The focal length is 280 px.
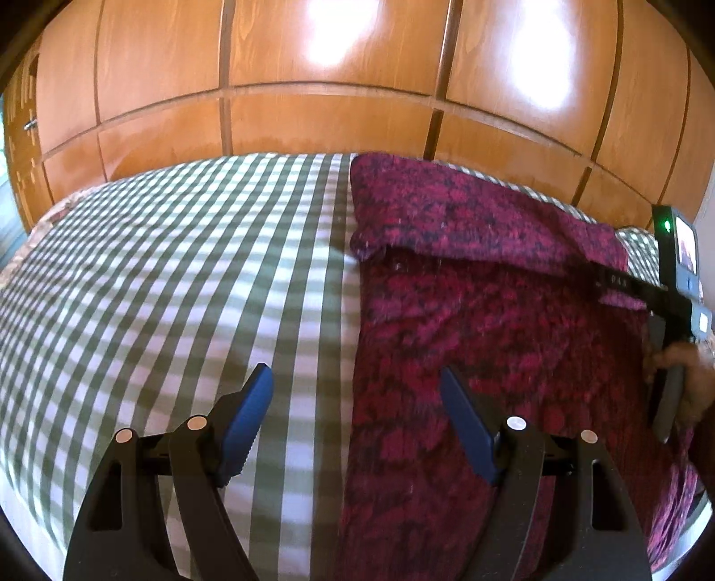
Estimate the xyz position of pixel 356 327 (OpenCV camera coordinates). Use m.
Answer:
(-0.001, 0.020, 0.190)

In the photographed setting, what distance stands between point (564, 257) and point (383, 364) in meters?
0.211

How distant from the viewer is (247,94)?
0.344 metres

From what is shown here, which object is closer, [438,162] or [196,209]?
[196,209]

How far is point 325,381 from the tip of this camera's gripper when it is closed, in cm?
3.8

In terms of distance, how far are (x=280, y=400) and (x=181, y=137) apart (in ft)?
1.685

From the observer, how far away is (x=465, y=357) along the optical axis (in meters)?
0.159

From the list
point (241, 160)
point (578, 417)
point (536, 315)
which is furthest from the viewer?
point (241, 160)

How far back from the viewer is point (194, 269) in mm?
215

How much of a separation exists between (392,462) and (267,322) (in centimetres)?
12.3

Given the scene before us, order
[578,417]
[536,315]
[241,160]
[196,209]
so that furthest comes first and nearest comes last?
1. [241,160]
2. [196,209]
3. [536,315]
4. [578,417]

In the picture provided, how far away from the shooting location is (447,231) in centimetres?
20.8

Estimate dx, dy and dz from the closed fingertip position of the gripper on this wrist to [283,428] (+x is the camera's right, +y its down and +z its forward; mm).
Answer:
(-40, 37, 6)

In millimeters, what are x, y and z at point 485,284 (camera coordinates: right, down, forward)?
(103, -11, 206)

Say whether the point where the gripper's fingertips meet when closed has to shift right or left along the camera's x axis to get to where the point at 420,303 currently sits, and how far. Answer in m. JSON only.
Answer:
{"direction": "right", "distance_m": 0.043}

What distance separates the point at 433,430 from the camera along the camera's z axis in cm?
12.5

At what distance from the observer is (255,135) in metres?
0.401

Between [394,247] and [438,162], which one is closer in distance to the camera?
[394,247]

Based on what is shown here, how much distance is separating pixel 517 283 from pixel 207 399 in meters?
0.250

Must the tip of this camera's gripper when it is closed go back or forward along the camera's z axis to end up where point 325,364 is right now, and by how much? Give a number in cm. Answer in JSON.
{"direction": "forward", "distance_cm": 3.8}

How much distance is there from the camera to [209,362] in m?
0.159

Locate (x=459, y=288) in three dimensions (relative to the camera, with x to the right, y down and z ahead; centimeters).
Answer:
(7.7, -0.8, 20.0)

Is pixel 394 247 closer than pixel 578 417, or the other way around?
pixel 578 417

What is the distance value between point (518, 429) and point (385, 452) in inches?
2.79

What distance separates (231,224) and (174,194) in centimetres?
15.4

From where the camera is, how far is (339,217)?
0.284 meters

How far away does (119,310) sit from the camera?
17.5cm
